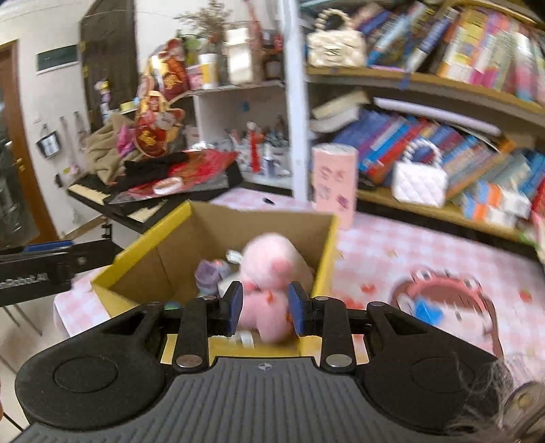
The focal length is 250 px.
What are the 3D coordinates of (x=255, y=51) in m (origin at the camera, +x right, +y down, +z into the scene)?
(-0.021, -0.427, 0.514)

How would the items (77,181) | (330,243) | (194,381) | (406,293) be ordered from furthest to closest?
(77,181)
(406,293)
(330,243)
(194,381)

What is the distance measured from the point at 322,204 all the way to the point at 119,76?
1.75 meters

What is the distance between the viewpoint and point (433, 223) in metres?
0.48

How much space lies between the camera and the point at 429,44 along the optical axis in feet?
1.16

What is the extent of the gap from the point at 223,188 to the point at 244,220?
29.7cm

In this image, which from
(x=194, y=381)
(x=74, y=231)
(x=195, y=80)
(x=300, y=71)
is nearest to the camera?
(x=194, y=381)

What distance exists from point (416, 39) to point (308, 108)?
1.047 feet

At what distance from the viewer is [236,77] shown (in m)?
0.52

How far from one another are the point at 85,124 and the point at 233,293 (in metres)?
2.67

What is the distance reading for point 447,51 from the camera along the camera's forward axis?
1.107 ft

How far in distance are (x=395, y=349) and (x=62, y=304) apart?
519mm

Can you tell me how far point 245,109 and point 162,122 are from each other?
34.4 cm

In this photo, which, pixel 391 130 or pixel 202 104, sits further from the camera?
pixel 202 104

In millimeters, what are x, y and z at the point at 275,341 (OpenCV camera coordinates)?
(13, 133, 275)

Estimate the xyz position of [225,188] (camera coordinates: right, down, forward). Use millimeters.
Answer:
(-110, -108, 713)

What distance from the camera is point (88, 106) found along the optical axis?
1815 millimetres

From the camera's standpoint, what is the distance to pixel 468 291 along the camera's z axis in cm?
31.0

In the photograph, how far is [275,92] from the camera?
850 millimetres

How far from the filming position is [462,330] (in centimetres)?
25.4

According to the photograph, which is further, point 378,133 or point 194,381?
point 378,133

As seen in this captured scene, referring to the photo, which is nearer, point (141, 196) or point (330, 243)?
point (330, 243)

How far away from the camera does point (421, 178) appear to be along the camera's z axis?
46.5 cm
